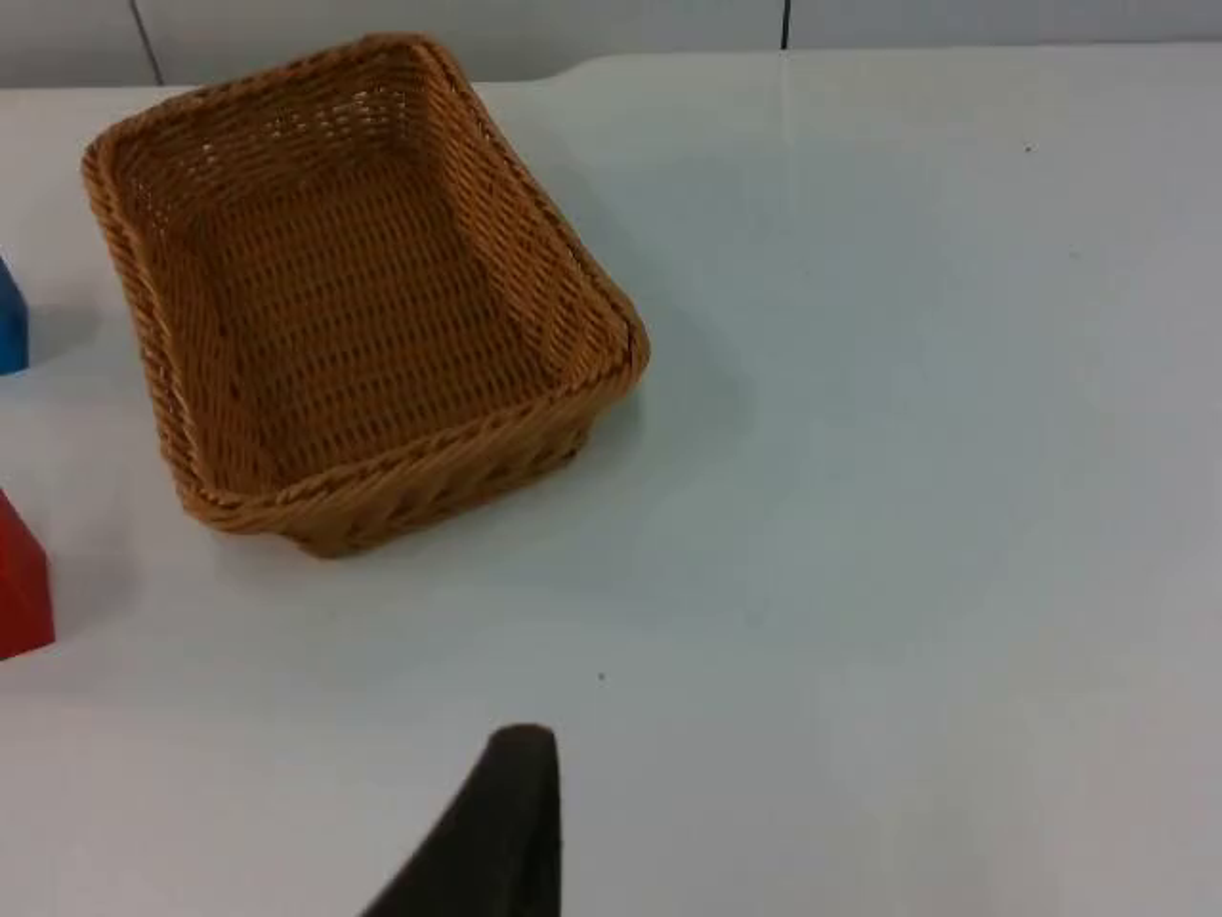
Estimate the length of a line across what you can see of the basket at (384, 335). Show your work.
True size ≈ 18.9 cm
Edge pixels: (145, 371), (556, 211)
Size in pixels = √((556 - 145)² + (371 - 211)²) = 441 px
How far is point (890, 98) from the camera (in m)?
0.700
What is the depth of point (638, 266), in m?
0.606
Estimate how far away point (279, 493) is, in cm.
43.1
